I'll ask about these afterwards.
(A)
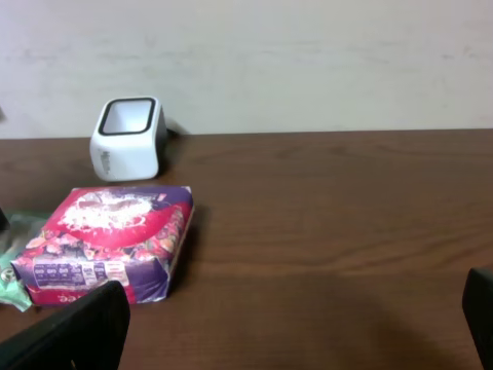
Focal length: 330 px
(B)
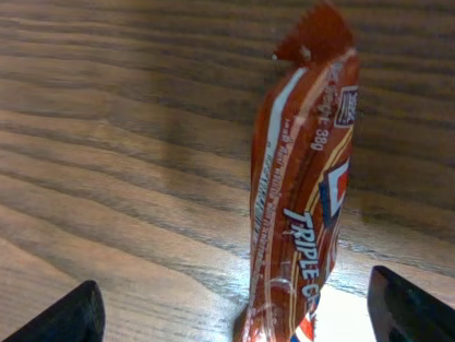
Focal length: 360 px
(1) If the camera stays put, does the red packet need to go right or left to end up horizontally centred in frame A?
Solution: right
